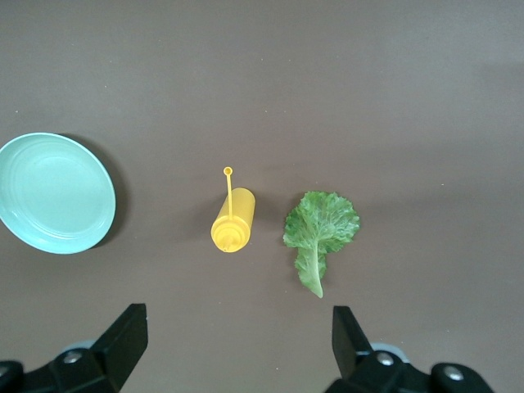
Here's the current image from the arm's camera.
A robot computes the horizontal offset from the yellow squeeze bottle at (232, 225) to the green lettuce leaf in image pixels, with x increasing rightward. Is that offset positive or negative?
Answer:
Positive.
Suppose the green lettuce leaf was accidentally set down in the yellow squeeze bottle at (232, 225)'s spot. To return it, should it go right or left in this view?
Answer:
Right.
